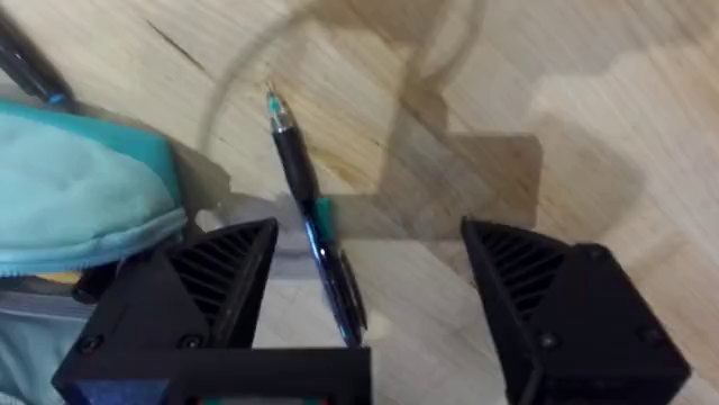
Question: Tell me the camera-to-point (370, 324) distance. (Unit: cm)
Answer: 23.5 cm.

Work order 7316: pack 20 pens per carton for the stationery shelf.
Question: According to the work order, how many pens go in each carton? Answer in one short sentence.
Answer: Each carton should hold 20 pens.

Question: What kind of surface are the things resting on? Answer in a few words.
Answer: A light wooden surface

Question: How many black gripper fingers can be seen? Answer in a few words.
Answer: Two gripper fingers

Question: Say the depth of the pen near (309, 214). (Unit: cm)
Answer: 20.5 cm.

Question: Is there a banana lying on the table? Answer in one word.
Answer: No

